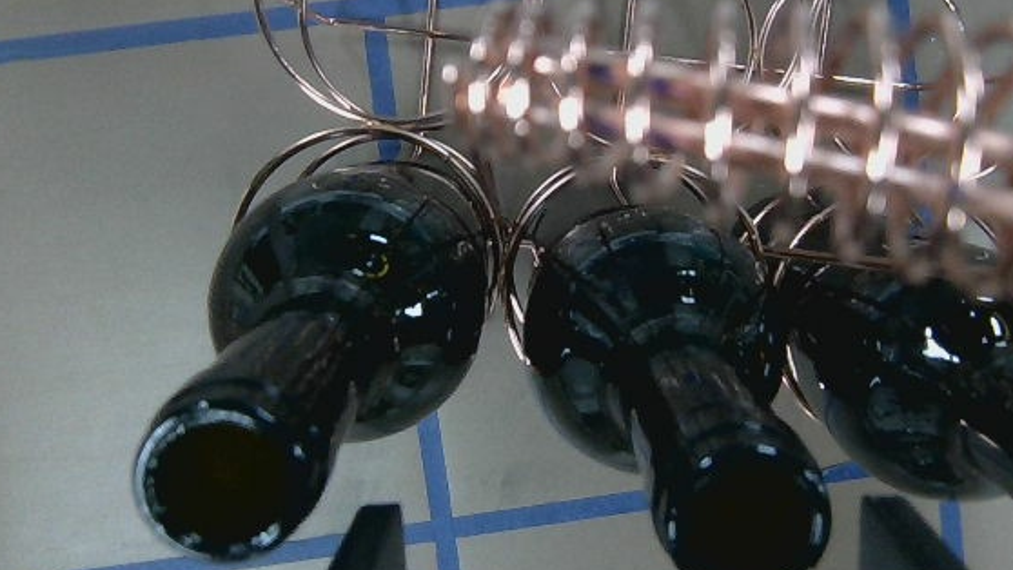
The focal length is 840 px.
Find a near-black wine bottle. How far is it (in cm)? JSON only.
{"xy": [349, 284], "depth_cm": 18.3}
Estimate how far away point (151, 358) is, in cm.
37.1
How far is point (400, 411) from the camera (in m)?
0.21
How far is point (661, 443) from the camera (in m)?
0.14
